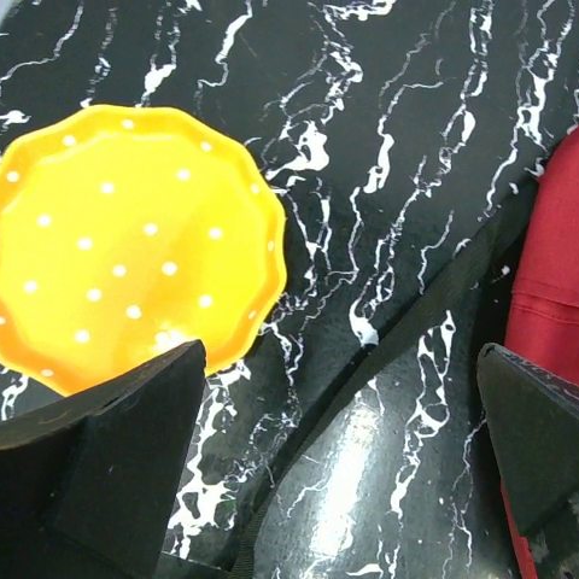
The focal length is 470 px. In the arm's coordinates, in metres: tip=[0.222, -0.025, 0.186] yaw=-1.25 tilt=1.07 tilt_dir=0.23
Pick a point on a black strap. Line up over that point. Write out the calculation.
Black strap: pixel (502, 229)
Where the gripper would land: (300, 372)
Offset right in the image ~ 0.154 m
Offset up in the image ~ 0.112 m
Image right, in the arm's axes = (cos(yaw), sin(yaw)) = (cos(-1.25), sin(-1.25)) = (0.315, -0.949)
Image up, in the arm's axes = (-sin(yaw), cos(yaw)) = (0.949, 0.315)
Move = offset right * image right + offset up * image up = 0.154 * (0.315, -0.949) + 0.112 * (0.949, 0.315) = (0.155, -0.111) m
Target = tip + move = (0.222, -0.025) + (0.155, -0.111) = (0.377, -0.136) m
Length of the move = sqrt(0.155**2 + (-0.111)**2) = 0.191 m
Already lined up (within 0.02 m)? 0.191 >= 0.02, so no
